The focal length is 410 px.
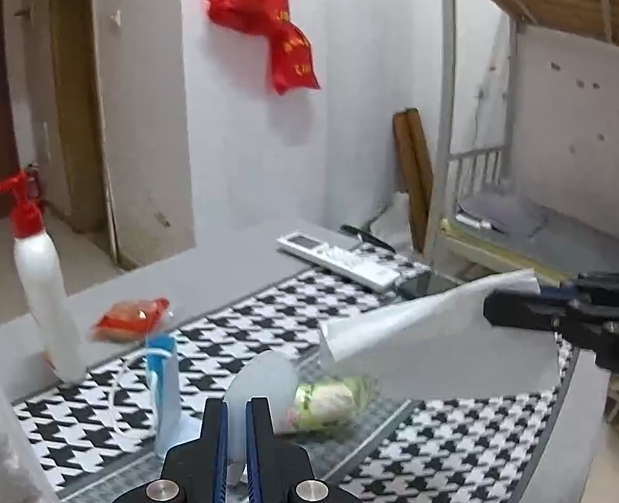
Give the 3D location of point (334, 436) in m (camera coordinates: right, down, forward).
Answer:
(0.024, 0.145, 0.303)

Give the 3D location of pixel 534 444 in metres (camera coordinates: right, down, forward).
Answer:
(0.208, 0.159, 0.295)

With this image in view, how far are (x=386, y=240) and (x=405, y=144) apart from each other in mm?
624

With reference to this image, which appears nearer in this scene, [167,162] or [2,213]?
[167,162]

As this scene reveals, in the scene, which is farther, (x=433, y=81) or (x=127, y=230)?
(x=433, y=81)

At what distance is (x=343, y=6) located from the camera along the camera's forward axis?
1709 mm

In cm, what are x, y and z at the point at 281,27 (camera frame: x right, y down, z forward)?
(-6.7, -84.2, 137.5)

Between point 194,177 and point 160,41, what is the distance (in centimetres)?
54.2

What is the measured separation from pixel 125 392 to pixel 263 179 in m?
1.408

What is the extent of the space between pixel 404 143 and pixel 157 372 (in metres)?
2.313

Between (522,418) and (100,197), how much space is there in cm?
283.1

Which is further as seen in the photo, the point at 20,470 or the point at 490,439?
the point at 490,439

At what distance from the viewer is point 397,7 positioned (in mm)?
2020

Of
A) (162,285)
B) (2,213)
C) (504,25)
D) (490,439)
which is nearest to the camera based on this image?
(490,439)

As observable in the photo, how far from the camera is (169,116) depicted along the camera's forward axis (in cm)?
139.3

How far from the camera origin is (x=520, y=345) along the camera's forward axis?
0.194 metres

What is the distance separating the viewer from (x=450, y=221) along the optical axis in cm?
159.7

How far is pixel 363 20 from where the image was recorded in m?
1.842

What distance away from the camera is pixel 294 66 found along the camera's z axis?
1491 millimetres

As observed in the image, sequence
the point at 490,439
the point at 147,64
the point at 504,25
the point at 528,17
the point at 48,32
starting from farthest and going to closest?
1. the point at 48,32
2. the point at 504,25
3. the point at 528,17
4. the point at 147,64
5. the point at 490,439

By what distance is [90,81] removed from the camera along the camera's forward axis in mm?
2244

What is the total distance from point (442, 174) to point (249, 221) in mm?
795

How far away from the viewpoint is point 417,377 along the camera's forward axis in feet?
0.675
